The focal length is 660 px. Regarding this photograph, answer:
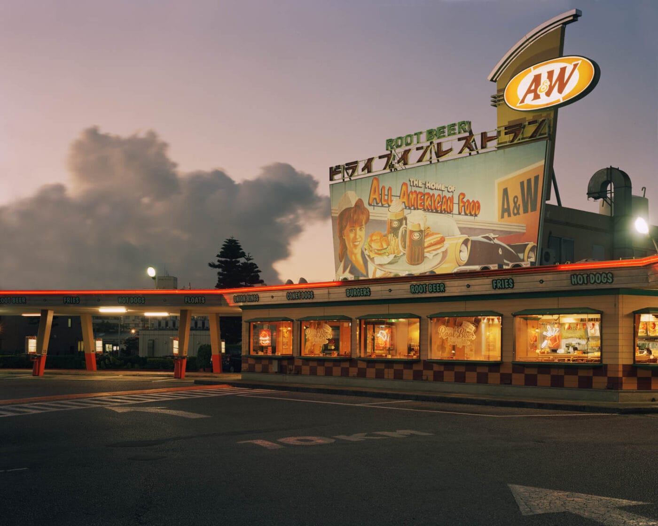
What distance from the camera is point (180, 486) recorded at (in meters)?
8.88

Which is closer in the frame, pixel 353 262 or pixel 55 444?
pixel 55 444

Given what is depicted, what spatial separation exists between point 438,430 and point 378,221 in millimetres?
18263

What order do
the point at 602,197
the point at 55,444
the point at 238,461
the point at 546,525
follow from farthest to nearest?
1. the point at 602,197
2. the point at 55,444
3. the point at 238,461
4. the point at 546,525

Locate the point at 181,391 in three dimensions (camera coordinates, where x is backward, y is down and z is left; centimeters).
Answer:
(-2655, 520, 596)

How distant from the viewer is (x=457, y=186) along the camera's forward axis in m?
28.7

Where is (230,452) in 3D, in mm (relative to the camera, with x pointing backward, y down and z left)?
(-11586, 3356, 1747)

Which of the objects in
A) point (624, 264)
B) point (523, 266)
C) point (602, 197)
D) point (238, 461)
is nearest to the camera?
point (238, 461)

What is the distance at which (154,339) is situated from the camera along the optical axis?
188ft

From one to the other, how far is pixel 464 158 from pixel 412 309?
713 cm

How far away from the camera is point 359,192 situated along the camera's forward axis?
3272cm

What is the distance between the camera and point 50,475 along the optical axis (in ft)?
32.2

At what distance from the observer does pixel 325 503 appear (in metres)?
7.91

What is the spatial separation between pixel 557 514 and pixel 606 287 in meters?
15.3

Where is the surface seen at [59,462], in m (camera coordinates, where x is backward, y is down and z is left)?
(-10.84, 3.30, 4.45)

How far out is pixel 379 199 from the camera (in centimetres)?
3180

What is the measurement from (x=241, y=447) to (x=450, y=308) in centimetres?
1494

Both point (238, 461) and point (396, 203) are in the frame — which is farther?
point (396, 203)

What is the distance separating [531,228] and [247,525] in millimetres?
21494

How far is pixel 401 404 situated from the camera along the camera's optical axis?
21.6 meters

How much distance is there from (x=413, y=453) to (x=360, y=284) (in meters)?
17.2

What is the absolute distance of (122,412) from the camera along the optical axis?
60.4 feet

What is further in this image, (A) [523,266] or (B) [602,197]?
(B) [602,197]
